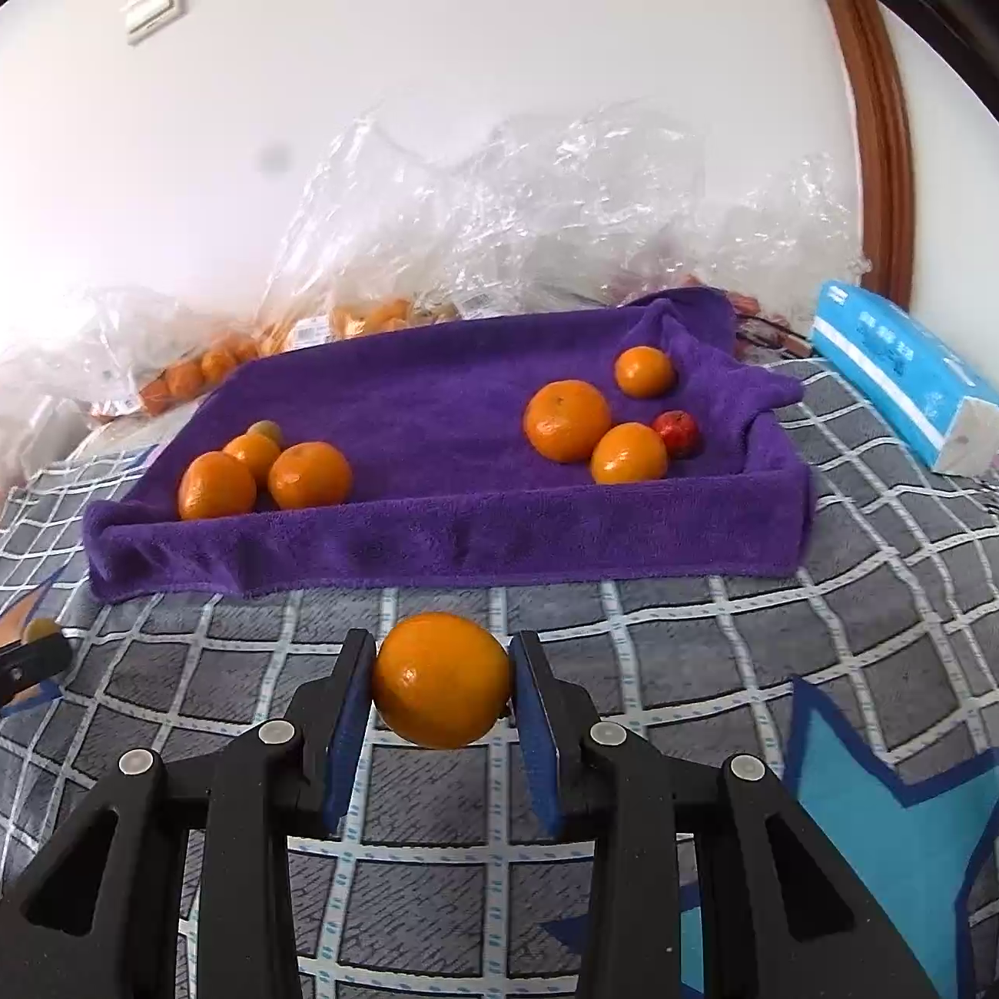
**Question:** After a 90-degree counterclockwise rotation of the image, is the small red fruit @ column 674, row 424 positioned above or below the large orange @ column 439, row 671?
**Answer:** Above

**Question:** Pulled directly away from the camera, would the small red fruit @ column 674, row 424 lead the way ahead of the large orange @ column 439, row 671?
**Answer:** Yes

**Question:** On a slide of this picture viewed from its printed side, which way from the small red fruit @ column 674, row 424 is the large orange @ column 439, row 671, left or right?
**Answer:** Left

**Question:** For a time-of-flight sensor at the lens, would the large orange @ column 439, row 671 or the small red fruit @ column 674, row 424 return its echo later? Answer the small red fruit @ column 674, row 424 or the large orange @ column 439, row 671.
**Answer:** The small red fruit

